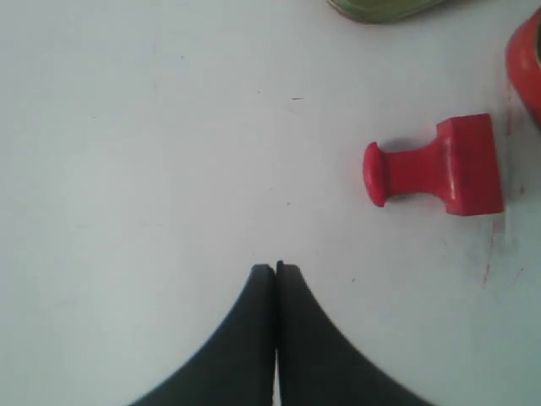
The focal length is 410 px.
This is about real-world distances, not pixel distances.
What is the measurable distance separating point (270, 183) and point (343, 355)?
12.1 centimetres

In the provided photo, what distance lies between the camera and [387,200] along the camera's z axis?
0.631ft

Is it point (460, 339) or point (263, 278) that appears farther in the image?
point (460, 339)

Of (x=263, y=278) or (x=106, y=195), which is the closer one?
(x=263, y=278)

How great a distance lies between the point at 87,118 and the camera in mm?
188

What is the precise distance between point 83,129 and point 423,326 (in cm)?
17.7

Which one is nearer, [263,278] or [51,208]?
[263,278]

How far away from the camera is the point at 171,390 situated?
63 mm

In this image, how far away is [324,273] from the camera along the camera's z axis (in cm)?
18.9

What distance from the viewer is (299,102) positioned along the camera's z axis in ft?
0.632

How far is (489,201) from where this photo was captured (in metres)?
0.173

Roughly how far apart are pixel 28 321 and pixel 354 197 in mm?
154

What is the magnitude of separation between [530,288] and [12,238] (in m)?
0.234

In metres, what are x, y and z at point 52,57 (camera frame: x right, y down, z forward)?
(-0.097, -0.057, 0.189)

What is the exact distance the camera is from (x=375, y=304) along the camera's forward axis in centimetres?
19.0

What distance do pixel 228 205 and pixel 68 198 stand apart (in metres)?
0.071

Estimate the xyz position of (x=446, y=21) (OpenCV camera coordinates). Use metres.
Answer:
(0.083, -0.076, 0.198)

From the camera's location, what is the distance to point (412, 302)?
0.191 metres

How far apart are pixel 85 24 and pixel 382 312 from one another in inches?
7.36

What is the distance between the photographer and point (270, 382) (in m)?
0.066

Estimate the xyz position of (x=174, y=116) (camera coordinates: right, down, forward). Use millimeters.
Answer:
(-43, -31, 190)
